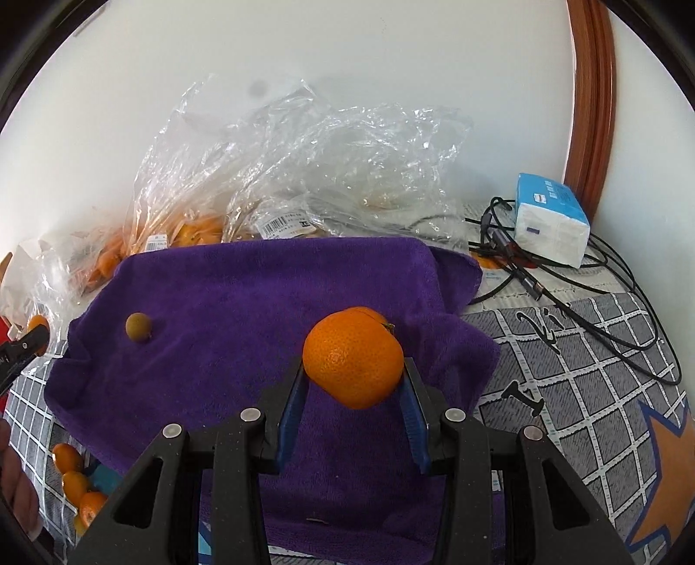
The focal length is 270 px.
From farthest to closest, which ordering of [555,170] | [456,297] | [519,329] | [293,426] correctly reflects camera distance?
[555,170] > [456,297] > [519,329] > [293,426]

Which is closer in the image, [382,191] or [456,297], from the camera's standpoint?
[456,297]

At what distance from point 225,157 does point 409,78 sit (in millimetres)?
246

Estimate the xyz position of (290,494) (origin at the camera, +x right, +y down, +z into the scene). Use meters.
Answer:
(-0.032, 0.103, 0.108)

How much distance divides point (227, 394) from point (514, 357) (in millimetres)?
192

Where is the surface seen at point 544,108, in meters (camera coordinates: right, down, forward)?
(0.290, -0.283, 0.249)

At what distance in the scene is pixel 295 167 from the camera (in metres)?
0.262

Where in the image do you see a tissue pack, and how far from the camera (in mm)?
[549,217], 210 mm

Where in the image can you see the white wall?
(319, 47)

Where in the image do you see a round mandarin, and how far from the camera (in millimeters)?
[353,357], 96 millimeters

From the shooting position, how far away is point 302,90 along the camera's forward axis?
0.248 metres

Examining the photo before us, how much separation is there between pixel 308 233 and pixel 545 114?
0.400 meters

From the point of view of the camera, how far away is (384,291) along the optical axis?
7.98 inches

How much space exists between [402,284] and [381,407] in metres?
0.095

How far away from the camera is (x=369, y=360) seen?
96 mm

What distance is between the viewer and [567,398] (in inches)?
5.01

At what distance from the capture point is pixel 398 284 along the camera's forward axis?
0.201 metres

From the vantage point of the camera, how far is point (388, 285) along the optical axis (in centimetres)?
20.4

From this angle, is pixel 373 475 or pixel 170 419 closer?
pixel 373 475

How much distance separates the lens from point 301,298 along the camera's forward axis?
21.1 centimetres
